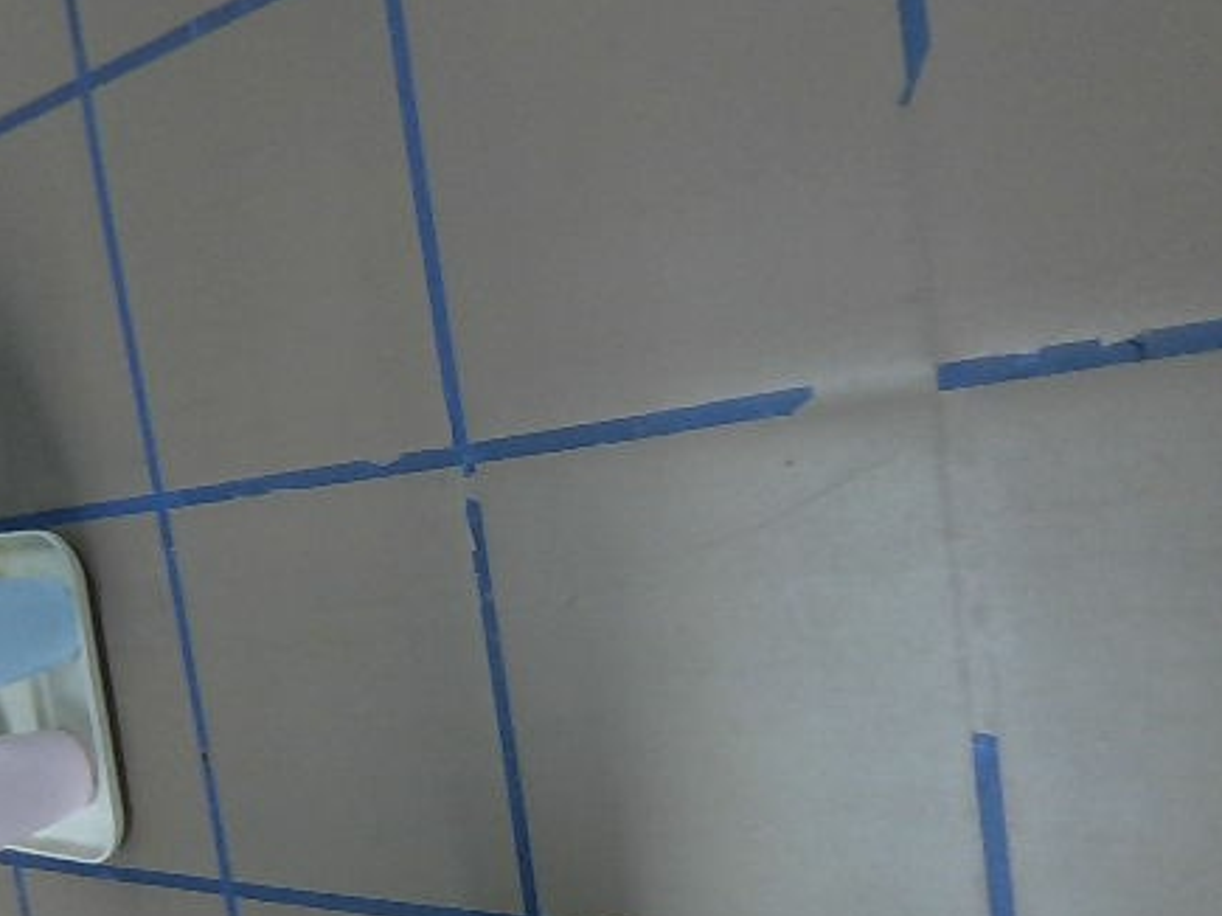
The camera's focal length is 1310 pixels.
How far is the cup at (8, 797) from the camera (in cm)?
81.0
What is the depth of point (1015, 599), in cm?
48.7
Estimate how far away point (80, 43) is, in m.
0.74
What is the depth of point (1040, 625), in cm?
48.3
